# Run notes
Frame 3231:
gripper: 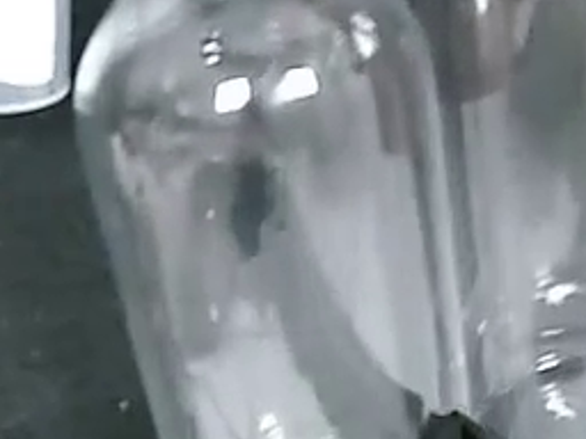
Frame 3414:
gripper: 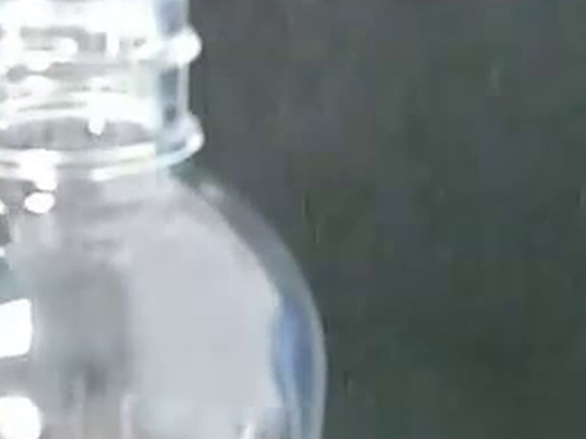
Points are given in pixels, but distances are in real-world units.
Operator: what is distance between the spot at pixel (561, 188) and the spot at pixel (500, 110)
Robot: Roughly 22 millimetres.
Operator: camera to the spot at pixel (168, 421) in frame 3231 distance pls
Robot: Roughly 149 millimetres.
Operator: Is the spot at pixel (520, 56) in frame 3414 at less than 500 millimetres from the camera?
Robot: Yes.
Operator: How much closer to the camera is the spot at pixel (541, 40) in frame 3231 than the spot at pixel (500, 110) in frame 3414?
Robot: 112 millimetres.
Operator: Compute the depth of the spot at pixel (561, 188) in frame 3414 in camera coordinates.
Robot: Roughly 239 millimetres.
